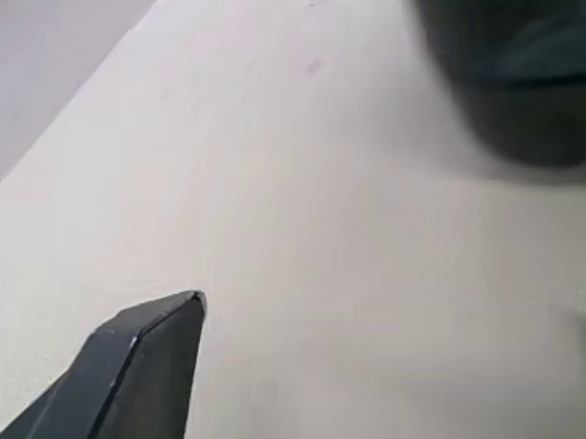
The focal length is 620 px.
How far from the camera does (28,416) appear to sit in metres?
0.07

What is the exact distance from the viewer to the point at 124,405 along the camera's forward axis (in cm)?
6.8

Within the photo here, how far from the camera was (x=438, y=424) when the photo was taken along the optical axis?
0.333 feet

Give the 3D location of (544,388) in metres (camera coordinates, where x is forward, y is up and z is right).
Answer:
(0.097, -0.028, 0.042)

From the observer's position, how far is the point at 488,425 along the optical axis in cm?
9.7

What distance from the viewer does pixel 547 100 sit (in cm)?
11.7

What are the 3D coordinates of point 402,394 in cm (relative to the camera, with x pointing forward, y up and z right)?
(10.8, -3.2, 2.0)

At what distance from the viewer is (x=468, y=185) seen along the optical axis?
136 millimetres

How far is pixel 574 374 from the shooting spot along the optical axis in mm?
96

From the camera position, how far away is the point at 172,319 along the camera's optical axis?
3.44 inches

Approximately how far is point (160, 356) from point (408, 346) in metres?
0.05

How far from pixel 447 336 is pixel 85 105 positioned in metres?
0.21

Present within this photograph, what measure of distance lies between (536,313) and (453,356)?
0.02 metres

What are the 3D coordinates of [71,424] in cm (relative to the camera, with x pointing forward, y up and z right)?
(6.4, -2.1, -2.3)

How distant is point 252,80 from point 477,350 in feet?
0.42

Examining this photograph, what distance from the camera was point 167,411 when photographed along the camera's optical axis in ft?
0.27
